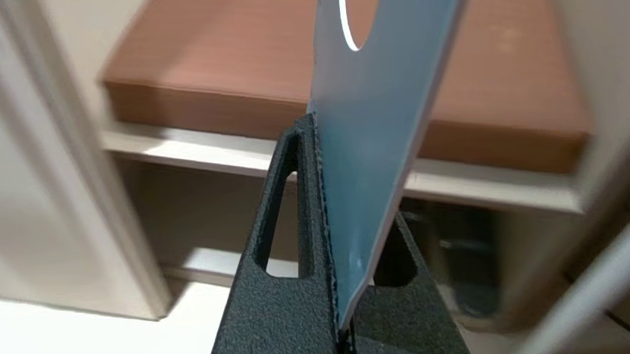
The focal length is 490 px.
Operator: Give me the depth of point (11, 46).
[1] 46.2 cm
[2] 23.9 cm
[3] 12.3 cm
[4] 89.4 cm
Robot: 1
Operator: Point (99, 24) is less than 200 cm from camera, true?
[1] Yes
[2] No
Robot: 1
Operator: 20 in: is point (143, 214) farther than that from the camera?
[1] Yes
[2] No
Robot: 1
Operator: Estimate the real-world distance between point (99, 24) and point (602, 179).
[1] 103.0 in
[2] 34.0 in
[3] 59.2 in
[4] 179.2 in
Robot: 2
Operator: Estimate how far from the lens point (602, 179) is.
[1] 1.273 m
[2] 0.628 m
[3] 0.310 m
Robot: 2
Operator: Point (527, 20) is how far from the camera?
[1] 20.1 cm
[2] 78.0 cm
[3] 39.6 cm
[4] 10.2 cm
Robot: 2
